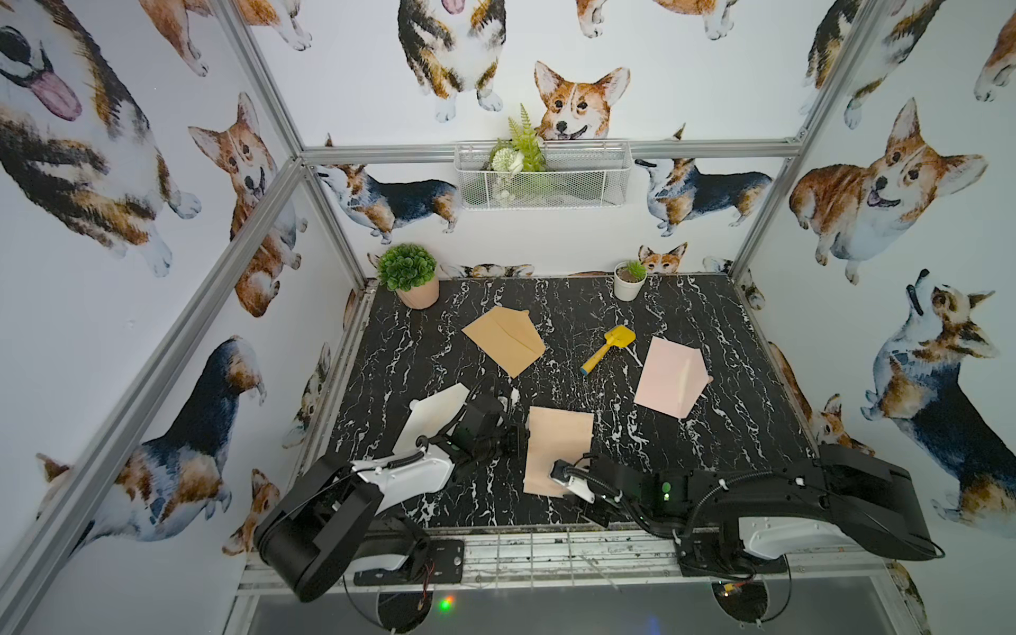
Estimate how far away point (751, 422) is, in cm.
93.3
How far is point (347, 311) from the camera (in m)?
1.210
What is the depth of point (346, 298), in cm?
121.4
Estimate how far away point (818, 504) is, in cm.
45.4
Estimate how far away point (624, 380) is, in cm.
101.1
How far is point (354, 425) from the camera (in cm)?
93.5
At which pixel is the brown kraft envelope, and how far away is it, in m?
(510, 336), 1.091 m
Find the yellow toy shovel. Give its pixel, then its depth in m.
(620, 336), 1.089 m
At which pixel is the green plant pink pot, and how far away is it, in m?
(409, 271), 1.038 m
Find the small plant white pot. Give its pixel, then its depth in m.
(629, 274), 1.125 m
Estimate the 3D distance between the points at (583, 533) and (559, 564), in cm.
7.7
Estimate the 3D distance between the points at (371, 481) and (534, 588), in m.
0.445
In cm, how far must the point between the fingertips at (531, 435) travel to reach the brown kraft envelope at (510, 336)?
30.0
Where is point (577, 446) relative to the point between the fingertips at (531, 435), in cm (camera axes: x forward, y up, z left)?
0.7, -2.8, -10.5
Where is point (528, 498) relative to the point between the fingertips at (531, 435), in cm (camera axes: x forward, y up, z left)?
-5.4, -11.6, 0.4
